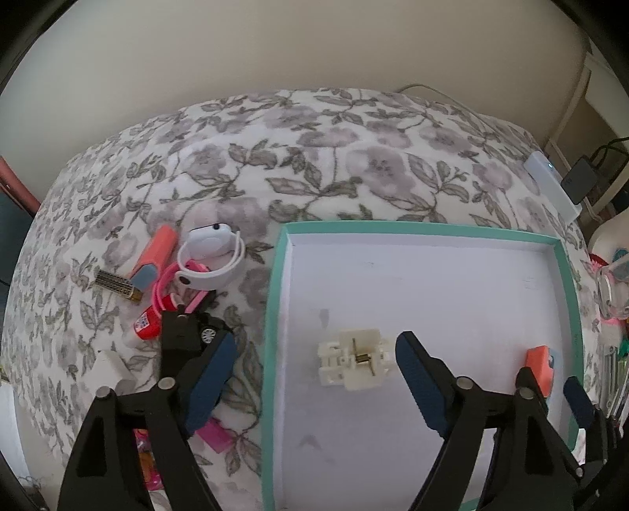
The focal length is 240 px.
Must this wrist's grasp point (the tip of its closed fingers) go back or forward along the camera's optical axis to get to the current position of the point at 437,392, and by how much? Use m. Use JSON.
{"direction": "back", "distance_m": 0.062}

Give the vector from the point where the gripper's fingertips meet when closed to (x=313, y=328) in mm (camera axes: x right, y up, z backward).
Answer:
(0, -8, -46)

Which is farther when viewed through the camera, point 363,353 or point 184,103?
point 184,103

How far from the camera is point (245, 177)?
0.246 meters

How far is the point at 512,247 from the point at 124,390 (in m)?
0.400

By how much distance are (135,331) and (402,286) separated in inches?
9.23

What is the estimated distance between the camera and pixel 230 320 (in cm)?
18.6

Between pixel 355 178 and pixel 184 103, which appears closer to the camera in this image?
pixel 355 178

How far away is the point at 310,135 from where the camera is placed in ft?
0.872

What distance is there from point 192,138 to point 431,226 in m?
0.347

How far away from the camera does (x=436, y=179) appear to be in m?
0.227

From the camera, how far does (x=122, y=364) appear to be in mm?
168

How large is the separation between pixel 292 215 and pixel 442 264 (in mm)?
138

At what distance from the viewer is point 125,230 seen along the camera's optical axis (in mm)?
237

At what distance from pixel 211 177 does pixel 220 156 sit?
37 mm

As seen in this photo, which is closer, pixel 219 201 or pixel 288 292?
pixel 288 292

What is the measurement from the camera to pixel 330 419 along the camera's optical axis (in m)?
0.149

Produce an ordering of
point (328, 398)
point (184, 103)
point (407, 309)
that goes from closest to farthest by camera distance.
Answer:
1. point (328, 398)
2. point (407, 309)
3. point (184, 103)

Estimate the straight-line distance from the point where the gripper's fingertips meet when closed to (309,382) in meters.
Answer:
0.055

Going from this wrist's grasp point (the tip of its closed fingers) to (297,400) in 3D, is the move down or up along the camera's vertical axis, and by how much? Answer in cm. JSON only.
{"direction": "down", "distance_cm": 5.9}

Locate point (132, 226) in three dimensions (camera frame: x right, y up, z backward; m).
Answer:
(-0.227, 0.055, -0.237)

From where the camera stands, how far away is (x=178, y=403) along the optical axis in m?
0.064

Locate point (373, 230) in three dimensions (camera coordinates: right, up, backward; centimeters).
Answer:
(4.6, 3.1, -18.1)

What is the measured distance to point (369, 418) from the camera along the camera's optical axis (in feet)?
0.480

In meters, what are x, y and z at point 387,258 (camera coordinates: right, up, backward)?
(0.061, 0.009, -0.193)

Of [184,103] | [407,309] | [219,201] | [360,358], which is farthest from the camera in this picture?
[184,103]

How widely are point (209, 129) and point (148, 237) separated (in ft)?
0.634
